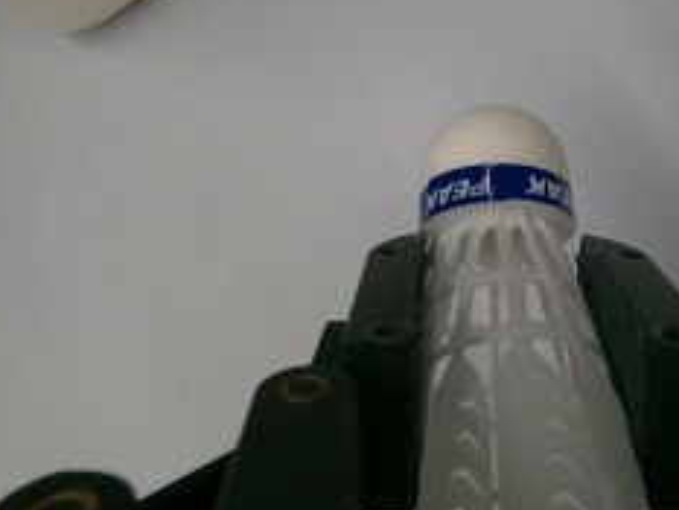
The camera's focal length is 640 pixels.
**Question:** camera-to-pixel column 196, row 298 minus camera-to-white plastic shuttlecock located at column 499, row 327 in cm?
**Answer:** ~14.3 centimetres.

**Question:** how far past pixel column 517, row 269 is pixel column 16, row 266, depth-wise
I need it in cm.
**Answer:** ~17.1 centimetres.

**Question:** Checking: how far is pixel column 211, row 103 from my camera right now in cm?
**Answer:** ~23.5 centimetres.

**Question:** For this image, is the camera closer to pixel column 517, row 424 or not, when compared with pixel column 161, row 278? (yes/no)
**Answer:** Yes.

